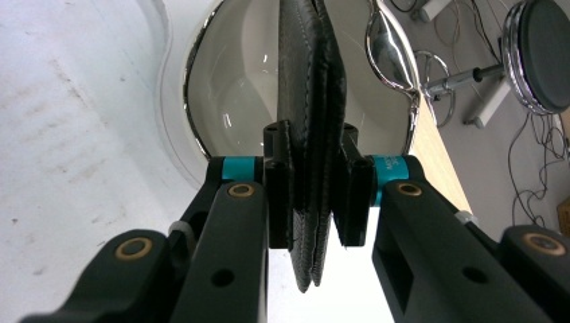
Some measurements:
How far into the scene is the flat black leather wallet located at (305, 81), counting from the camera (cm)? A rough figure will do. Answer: 8
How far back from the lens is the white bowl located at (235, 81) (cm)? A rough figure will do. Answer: 21
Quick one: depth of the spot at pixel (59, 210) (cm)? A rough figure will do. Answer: 17
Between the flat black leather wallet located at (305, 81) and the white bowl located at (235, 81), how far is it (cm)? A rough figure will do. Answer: 15
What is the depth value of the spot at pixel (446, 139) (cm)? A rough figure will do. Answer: 138
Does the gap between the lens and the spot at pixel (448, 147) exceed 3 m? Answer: no
